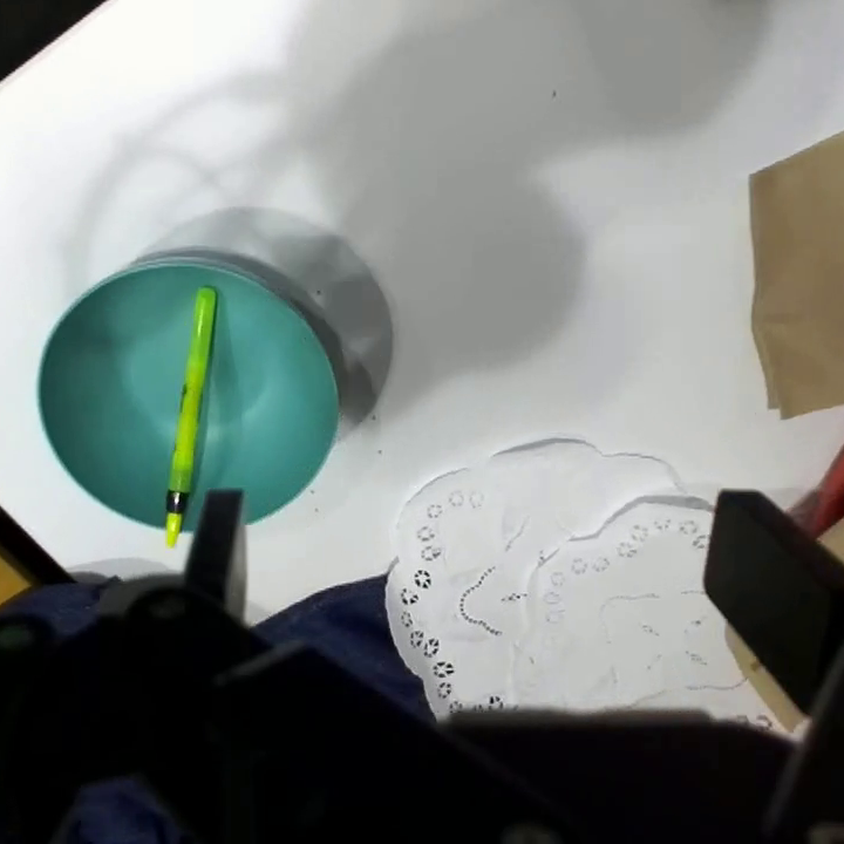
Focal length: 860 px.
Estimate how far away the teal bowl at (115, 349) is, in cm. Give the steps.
Physical span ≈ 17.0 cm
Opposite edges: (41, 412), (332, 375)
Span in pixels = √((332 − 41)² + (412 − 375)²) = 293 px
Distance = focal length × physical span / span in pixels = 860 × 17.0 / 293 = 49.9 cm
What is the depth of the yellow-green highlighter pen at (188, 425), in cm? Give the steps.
Physical span ≈ 16.1 cm
Opposite edges: (171, 547), (208, 287)
Span in pixels = √((208 − 171)² + (547 − 287)²) = 263 px
Distance = focal length × physical span / span in pixels = 860 × 16.1 / 263 = 52.6 cm
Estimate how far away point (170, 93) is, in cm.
47.6
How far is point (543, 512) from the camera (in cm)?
61.9
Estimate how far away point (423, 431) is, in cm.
58.7
